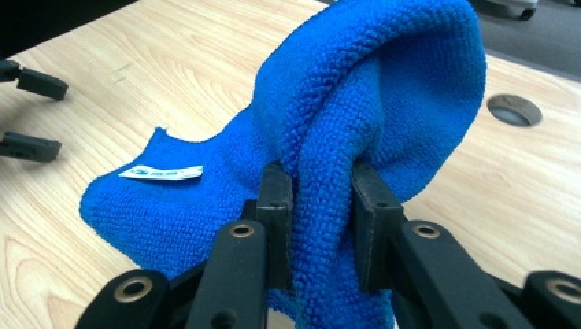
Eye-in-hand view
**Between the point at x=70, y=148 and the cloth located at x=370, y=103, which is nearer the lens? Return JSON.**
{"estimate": "cloth located at x=370, y=103"}

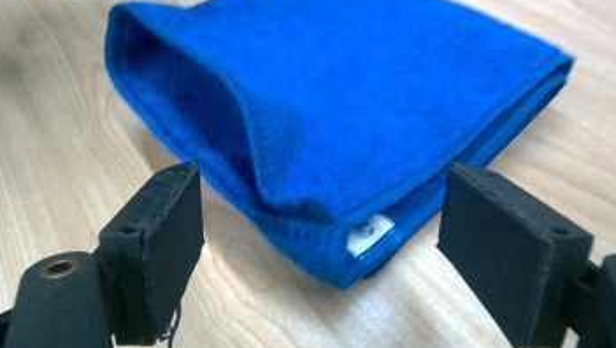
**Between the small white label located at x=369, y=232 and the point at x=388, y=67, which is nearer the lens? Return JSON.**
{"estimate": "small white label located at x=369, y=232"}

